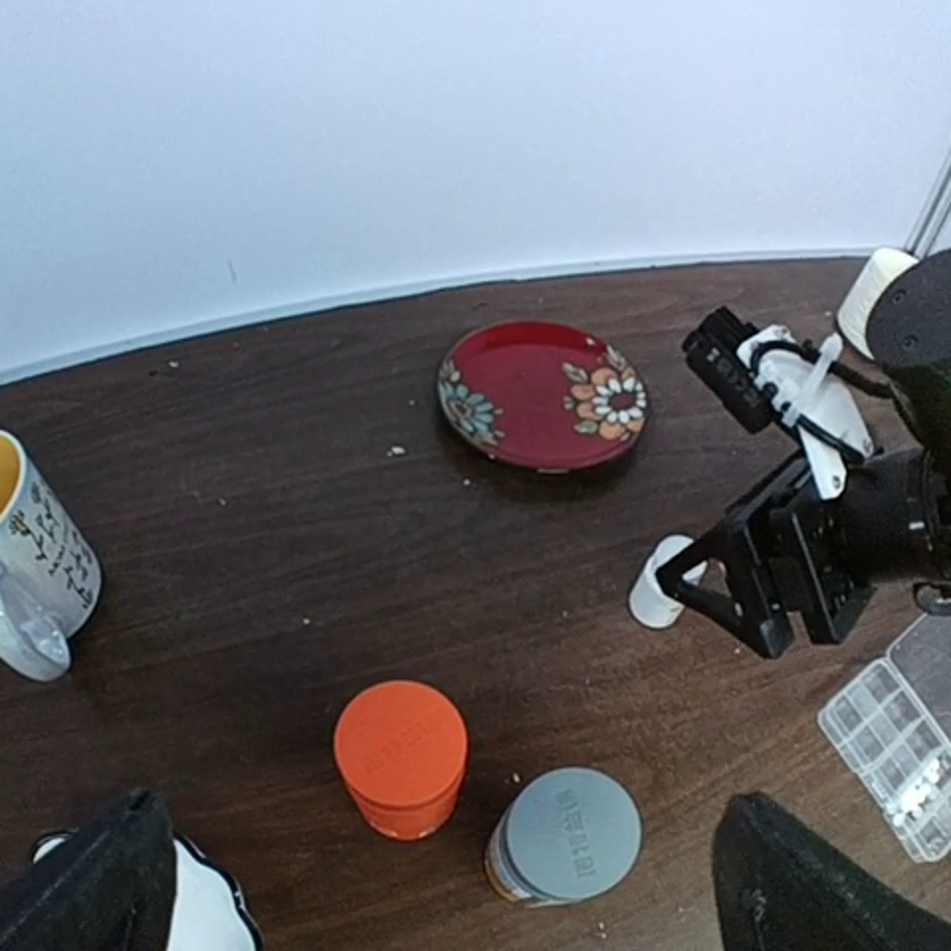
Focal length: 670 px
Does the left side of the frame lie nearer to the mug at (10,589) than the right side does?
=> yes
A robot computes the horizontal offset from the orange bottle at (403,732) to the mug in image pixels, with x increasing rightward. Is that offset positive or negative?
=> negative
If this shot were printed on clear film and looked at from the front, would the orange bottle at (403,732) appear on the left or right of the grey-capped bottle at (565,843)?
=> left
